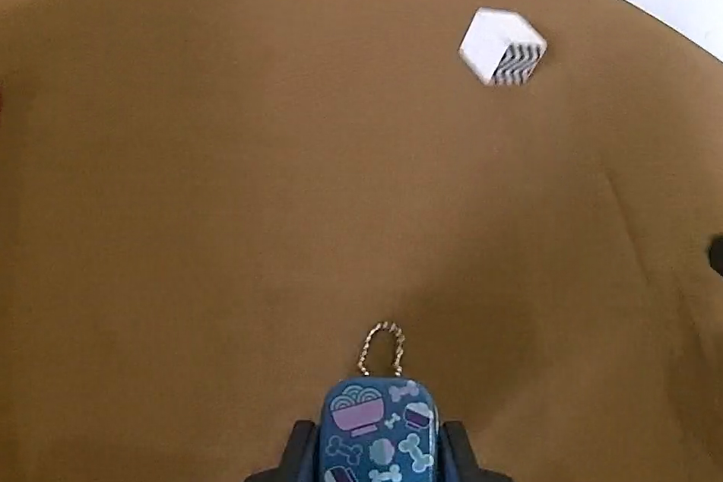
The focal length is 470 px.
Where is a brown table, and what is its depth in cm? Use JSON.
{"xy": [232, 163], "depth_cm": 17.8}
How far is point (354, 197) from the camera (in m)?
0.186
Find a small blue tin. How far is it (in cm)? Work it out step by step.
Pixel: (376, 459)
Edges: (319, 451), (438, 453)
Apparent span = √((438 − 319)² + (453 − 451)²) = 119 px
Physical span ≈ 2.7 cm
Depth = focal length × physical span ÷ apparent span = 470 × 2.7 ÷ 119 = 10.7 cm
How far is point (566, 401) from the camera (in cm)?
17.1
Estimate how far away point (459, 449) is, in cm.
10.2
